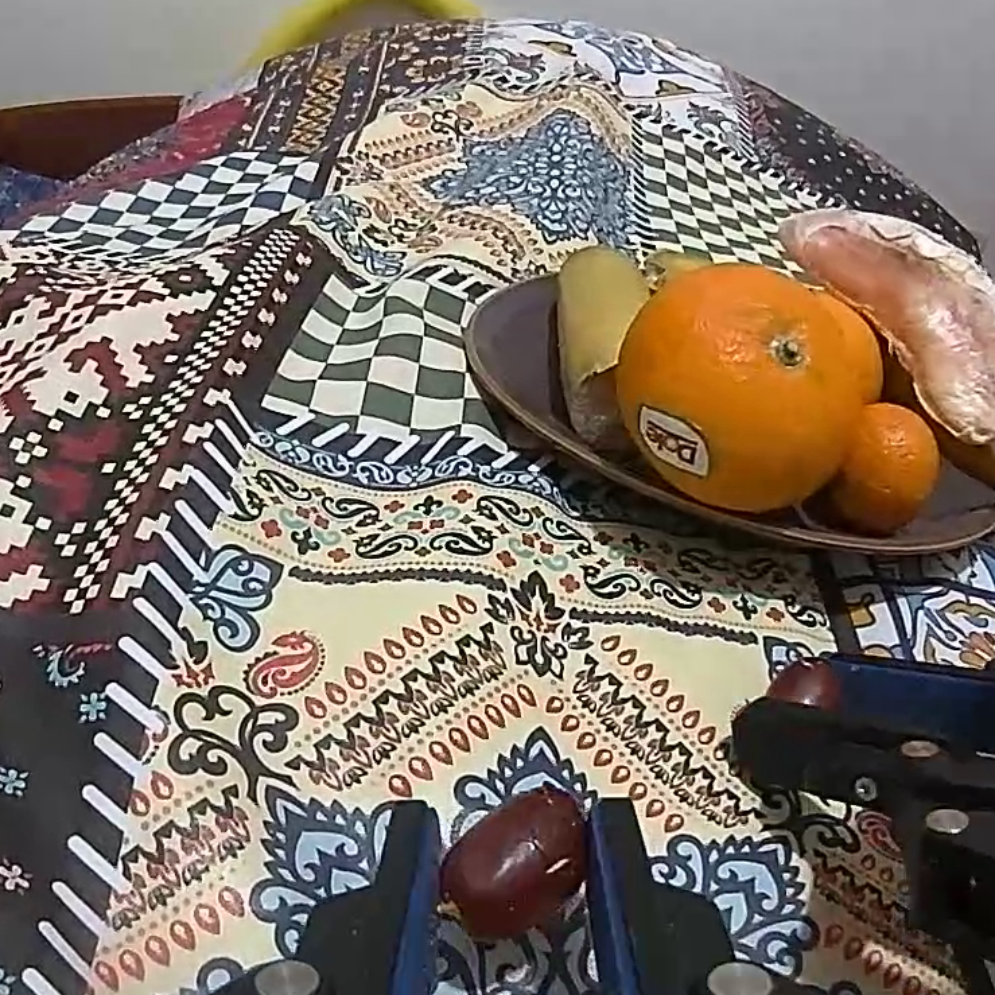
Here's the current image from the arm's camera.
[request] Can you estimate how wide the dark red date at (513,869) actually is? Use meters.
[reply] 0.023 meters
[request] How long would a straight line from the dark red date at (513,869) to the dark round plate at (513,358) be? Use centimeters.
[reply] 18.7 centimeters
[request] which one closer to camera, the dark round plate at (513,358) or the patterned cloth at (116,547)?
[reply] the patterned cloth
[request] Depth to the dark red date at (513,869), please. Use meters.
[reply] 0.111 meters
